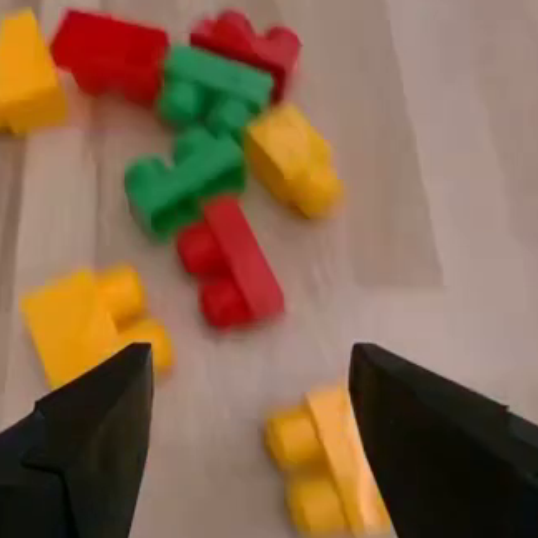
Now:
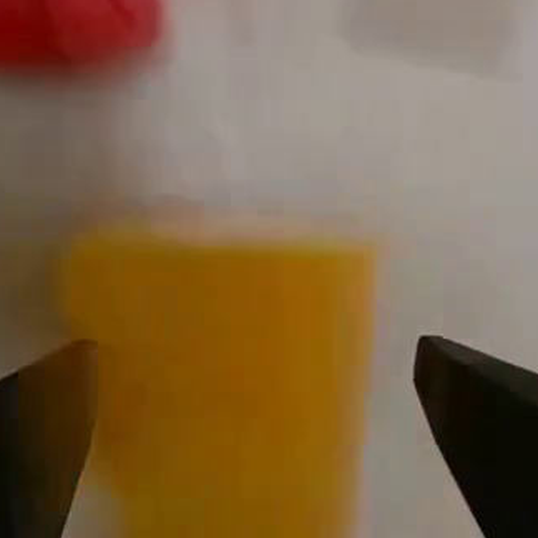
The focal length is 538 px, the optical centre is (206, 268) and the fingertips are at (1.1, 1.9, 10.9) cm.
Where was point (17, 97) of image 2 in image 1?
[239, 345]
